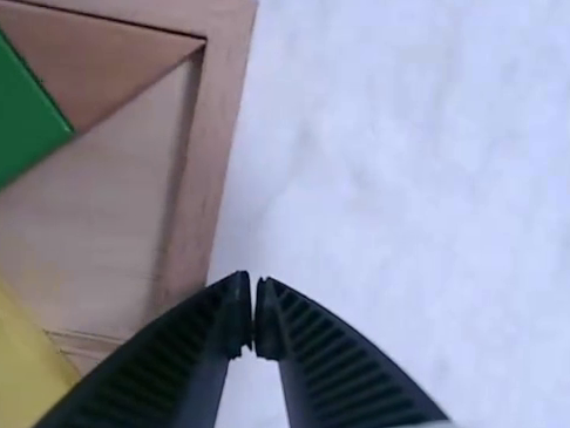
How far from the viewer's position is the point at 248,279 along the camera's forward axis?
13.0 centimetres

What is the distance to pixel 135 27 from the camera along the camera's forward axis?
0.390 feet

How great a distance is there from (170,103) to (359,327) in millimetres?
77

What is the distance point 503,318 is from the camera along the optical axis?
0.145 meters

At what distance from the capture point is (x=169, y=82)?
0.123 m

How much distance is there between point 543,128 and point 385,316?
63mm

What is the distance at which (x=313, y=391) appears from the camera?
0.298 ft

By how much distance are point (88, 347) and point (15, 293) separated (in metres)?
0.022

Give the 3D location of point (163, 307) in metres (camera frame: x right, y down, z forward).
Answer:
(-0.031, 0.024, 0.134)

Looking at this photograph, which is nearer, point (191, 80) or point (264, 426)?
point (191, 80)

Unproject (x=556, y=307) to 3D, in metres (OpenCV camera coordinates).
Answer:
(0.073, 0.025, 0.145)

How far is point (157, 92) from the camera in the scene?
12.4 cm

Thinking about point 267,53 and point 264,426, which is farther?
point 264,426

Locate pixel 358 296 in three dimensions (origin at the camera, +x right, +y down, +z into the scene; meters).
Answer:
(0.020, 0.022, 0.142)

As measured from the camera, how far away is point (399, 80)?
0.132 metres

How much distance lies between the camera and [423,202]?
138 mm

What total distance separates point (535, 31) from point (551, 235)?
0.171 feet

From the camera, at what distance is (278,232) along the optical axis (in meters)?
0.138

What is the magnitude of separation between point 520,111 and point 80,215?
113 millimetres

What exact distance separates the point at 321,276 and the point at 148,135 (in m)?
0.057
